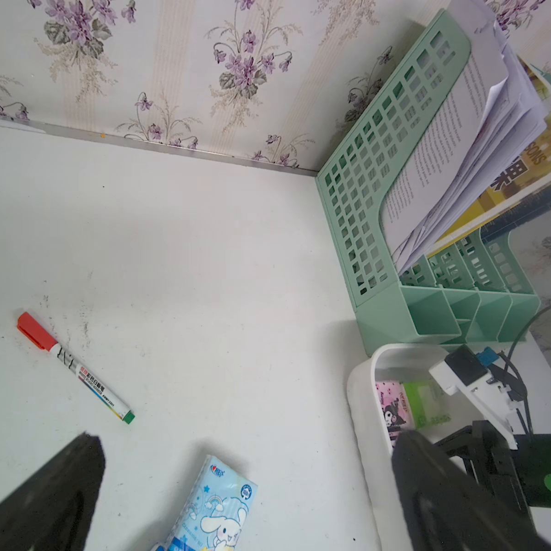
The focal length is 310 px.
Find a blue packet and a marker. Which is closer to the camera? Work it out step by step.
Blue packet: pixel (214, 515), depth ≈ 26.8 cm
Marker: pixel (27, 326), depth ≈ 29.6 cm
Compare the depths: 26.8 < 29.6
Closer to the camera: blue packet
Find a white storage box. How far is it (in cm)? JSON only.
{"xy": [395, 360], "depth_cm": 40.4}
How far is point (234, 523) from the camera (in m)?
0.27
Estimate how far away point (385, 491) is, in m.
0.32
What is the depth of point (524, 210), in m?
0.51
